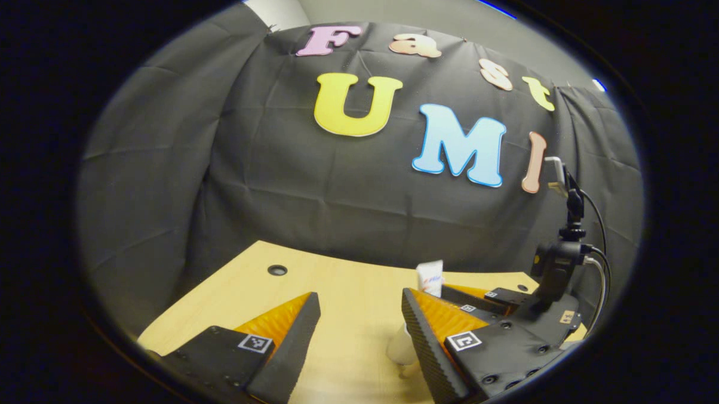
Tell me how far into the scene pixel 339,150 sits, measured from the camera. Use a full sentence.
Pixel 339,150 appears at a camera distance of 66.2 cm.
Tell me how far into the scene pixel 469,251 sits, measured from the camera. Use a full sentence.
Pixel 469,251 appears at a camera distance of 69.2 cm.
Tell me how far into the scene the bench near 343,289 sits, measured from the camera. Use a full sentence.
The bench near 343,289 appears at a camera distance of 46.4 cm.
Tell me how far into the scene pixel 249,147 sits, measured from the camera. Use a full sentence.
Pixel 249,147 appears at a camera distance of 67.1 cm.
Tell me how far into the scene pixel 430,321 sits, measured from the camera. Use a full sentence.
Pixel 430,321 appears at a camera distance of 8.4 cm.
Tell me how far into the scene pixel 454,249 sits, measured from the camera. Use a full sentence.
Pixel 454,249 appears at a camera distance of 69.5 cm.
